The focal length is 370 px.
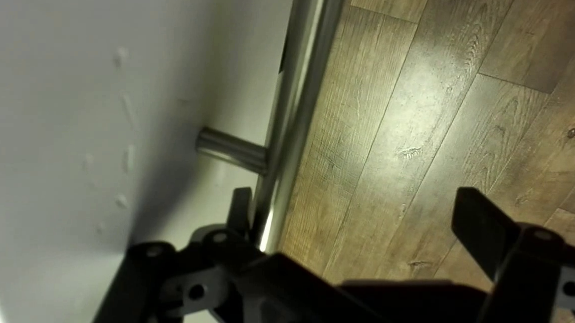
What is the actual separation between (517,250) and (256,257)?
0.240 ft

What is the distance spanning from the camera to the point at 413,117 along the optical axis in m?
0.881

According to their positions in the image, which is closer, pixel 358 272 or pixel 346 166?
pixel 346 166

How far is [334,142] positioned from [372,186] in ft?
0.520

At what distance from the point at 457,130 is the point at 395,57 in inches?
8.90

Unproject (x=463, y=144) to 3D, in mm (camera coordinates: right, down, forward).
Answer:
(415, -39, 868)

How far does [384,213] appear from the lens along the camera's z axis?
40.34 inches

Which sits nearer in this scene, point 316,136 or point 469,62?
point 469,62

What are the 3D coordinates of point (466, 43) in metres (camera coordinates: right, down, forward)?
(0.376, -0.248, 0.775)

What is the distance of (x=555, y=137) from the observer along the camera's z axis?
0.794 meters

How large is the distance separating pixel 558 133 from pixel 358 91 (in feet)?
1.433

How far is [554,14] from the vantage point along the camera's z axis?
704mm

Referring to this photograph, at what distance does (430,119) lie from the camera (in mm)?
870

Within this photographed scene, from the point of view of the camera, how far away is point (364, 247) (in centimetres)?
110.6

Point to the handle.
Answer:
(294, 116)

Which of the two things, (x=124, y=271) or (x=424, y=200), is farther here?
(x=424, y=200)

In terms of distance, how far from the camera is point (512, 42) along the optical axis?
0.747 m

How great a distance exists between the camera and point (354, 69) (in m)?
0.878
